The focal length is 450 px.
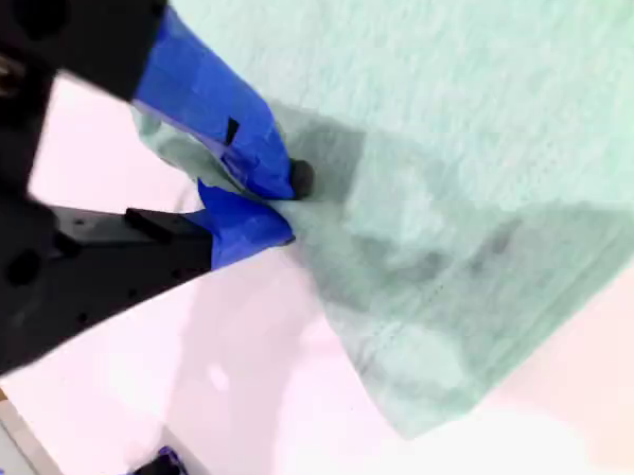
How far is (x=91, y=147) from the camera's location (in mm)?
216

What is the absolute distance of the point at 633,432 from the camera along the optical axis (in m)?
0.100

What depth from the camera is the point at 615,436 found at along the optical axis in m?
0.102

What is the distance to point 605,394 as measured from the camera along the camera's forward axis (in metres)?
0.103

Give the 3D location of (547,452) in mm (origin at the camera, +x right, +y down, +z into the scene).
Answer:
(55, 56, 111)

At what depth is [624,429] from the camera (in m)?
0.101

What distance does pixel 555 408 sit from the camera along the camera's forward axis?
0.359 ft

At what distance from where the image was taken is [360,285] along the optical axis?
0.414 feet

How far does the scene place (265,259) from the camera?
0.529 feet

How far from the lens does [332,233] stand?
12.9cm
